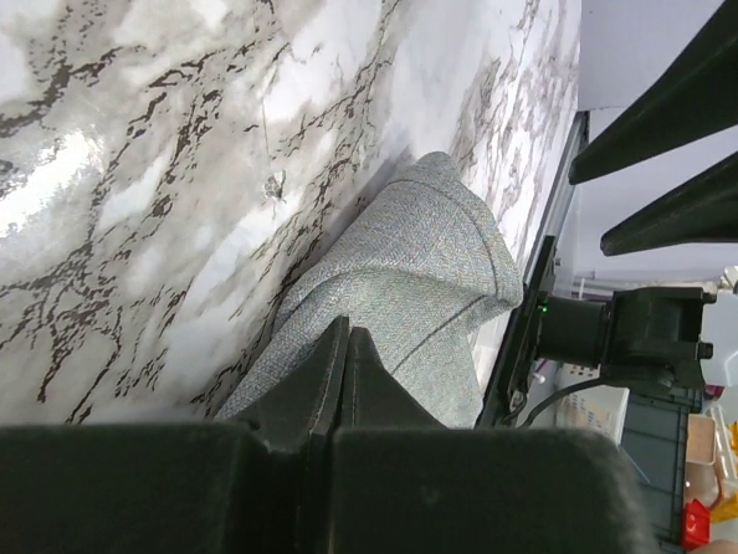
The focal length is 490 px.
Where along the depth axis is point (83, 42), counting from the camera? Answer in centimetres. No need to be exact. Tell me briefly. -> 8 centimetres from the camera.
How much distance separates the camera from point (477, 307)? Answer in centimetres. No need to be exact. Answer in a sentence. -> It's roughly 19 centimetres from the lens.
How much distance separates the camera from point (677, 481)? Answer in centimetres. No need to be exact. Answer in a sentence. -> The camera is 208 centimetres from point (677, 481).
